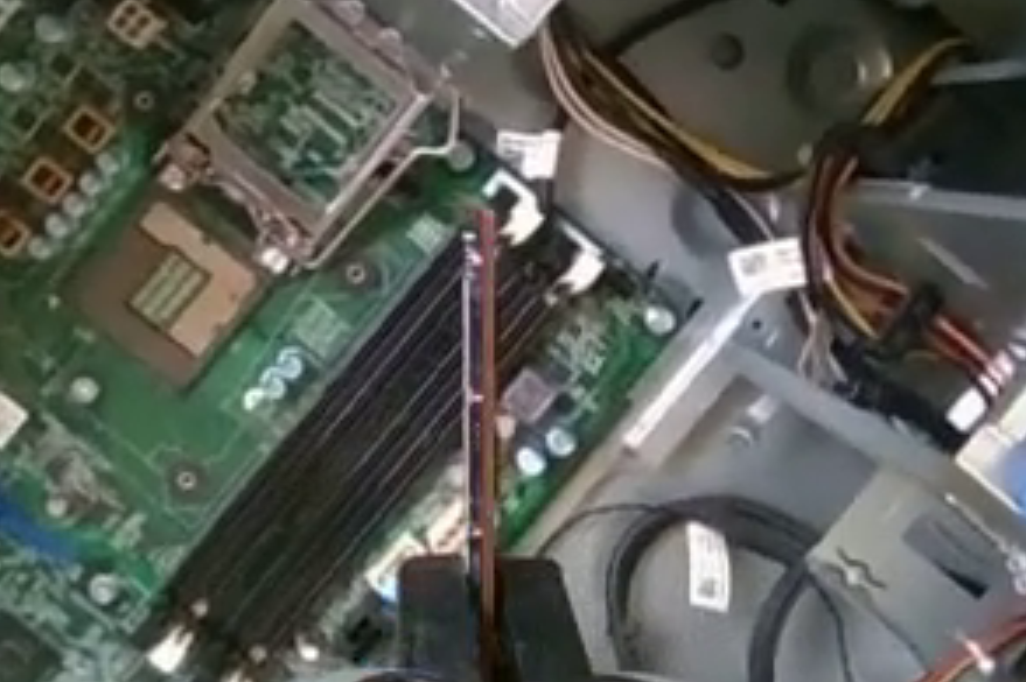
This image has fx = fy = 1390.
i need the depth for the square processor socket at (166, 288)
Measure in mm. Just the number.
384

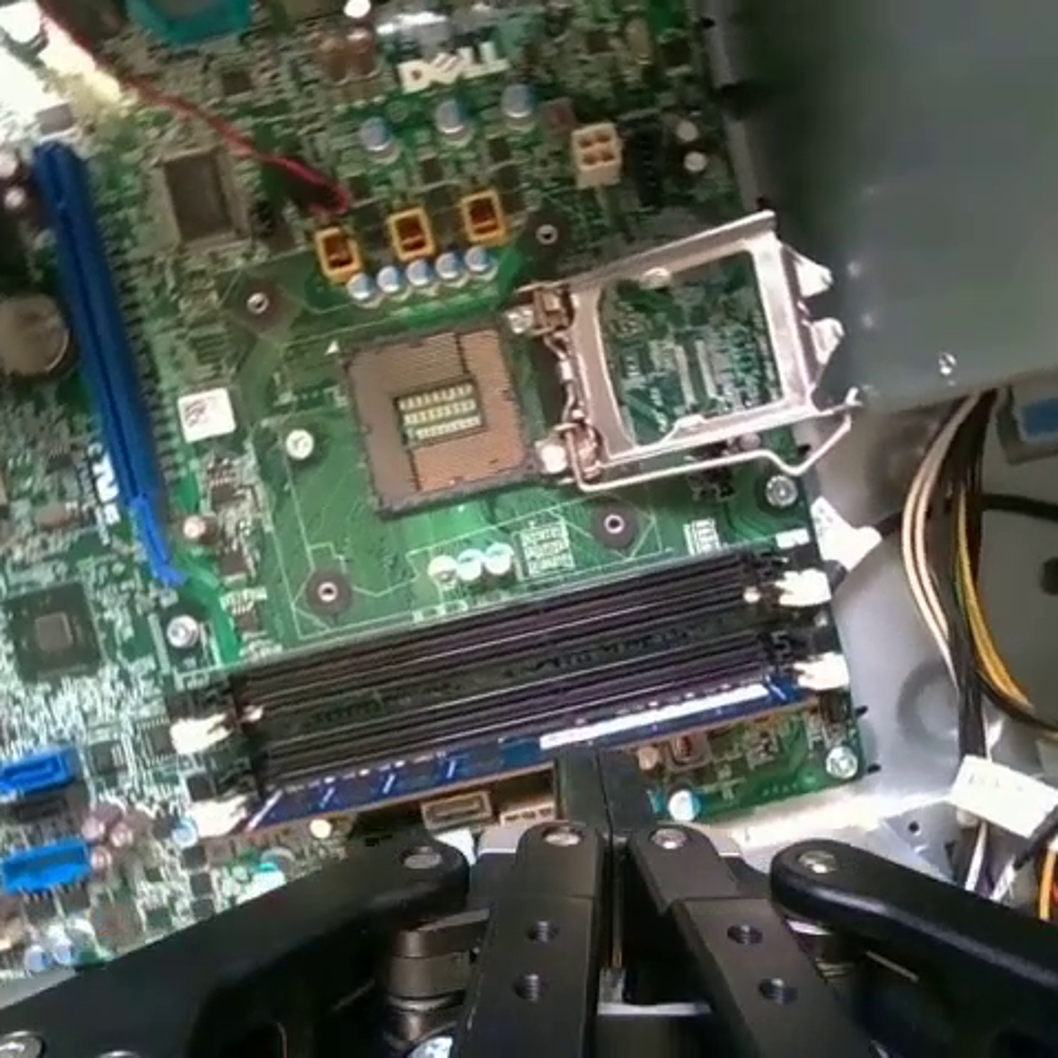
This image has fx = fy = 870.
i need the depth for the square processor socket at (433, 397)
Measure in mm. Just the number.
221

